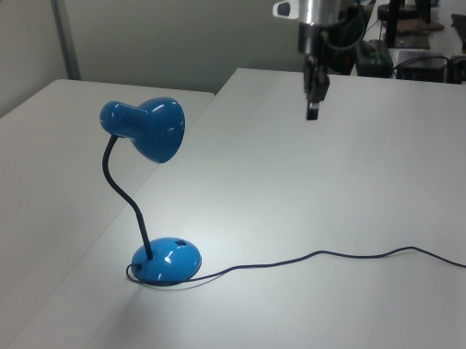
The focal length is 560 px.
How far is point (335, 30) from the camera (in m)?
0.985
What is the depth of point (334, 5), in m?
0.951
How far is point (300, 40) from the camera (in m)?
1.008
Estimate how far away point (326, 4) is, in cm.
94.8
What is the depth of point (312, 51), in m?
0.998
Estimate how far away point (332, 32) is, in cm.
98.2
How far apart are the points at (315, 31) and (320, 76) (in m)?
0.078
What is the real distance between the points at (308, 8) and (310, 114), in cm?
19.9
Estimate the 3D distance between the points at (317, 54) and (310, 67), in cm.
3.4
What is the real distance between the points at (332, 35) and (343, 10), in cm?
4.4
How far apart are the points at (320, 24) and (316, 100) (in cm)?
13.8
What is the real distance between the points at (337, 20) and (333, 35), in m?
0.026
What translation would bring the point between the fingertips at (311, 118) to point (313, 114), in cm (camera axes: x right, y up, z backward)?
0.0, 0.4, 1.7
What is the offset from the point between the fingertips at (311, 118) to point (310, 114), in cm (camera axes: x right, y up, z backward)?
-0.5, 0.4, 1.9
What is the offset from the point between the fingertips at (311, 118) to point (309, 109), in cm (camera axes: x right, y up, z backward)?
-0.7, 1.5, 1.7
